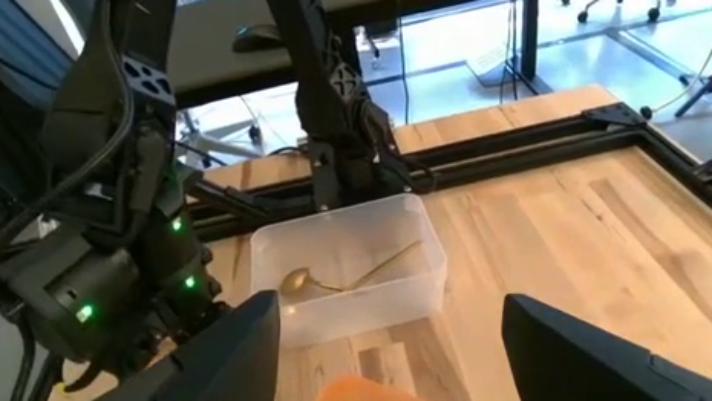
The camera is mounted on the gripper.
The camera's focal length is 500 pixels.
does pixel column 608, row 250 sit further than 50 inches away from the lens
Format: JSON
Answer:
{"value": false}
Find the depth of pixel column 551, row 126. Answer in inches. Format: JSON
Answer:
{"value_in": 27.1}
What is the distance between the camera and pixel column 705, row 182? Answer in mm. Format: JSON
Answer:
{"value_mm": 549}
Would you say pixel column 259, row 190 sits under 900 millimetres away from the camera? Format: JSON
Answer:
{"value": true}
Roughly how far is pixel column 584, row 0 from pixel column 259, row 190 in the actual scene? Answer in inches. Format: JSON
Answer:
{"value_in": 131.5}
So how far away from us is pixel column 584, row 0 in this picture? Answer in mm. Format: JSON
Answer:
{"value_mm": 3299}
